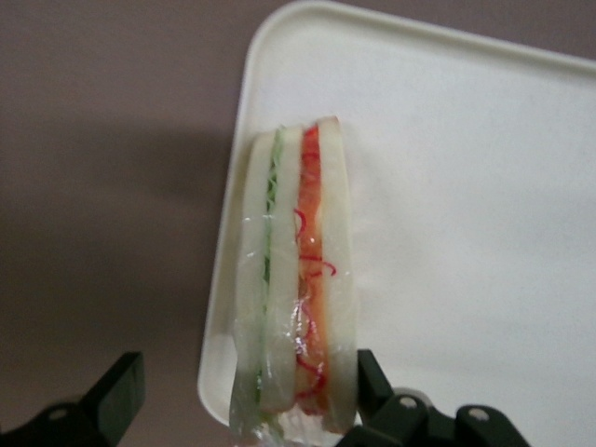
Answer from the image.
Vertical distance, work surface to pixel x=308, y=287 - 86 mm
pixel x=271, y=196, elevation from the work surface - 60 mm
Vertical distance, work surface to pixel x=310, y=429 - 103 mm
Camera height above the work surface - 213 mm
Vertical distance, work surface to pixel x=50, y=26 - 0 mm
